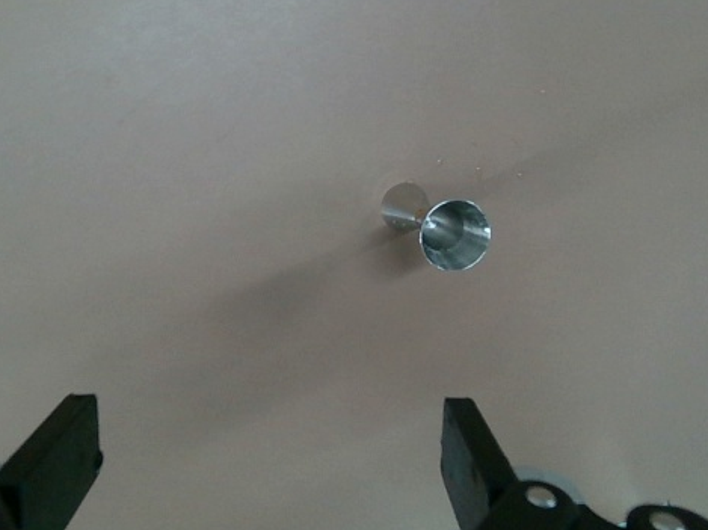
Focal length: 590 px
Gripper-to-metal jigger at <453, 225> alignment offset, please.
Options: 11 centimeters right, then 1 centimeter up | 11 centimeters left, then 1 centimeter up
11 centimeters right, then 1 centimeter up
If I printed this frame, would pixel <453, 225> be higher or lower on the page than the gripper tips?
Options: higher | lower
higher
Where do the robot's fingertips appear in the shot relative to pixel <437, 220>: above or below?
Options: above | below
below
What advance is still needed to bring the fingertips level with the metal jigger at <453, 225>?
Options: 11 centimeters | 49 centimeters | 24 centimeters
24 centimeters
